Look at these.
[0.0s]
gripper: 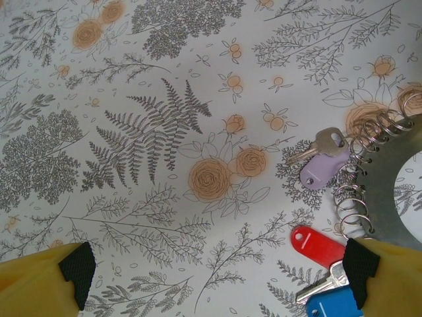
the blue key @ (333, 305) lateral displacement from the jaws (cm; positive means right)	8.9
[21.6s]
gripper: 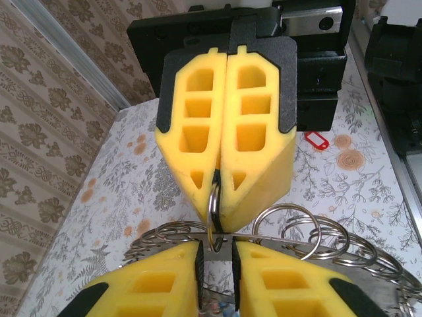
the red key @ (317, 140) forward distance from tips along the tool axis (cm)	35.4
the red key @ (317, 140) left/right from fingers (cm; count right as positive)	18.1
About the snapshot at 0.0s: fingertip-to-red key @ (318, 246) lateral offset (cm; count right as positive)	8.3
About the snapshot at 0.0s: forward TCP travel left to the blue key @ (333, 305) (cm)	5.6
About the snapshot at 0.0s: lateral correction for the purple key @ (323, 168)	right
